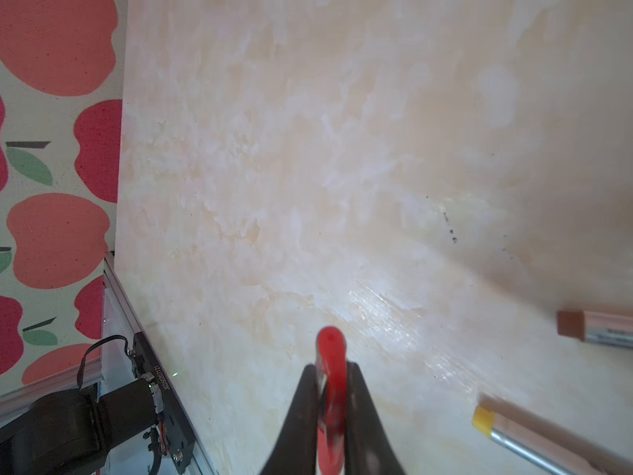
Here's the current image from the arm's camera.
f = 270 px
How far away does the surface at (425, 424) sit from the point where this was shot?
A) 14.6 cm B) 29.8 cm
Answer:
A
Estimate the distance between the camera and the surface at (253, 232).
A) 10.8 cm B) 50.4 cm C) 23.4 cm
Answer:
C
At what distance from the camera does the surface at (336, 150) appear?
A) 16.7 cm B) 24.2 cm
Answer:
A
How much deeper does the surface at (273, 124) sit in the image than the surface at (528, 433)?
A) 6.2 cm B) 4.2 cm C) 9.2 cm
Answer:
C
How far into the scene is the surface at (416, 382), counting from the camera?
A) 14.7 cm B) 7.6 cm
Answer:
A
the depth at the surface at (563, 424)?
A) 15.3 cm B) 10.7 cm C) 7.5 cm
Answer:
B
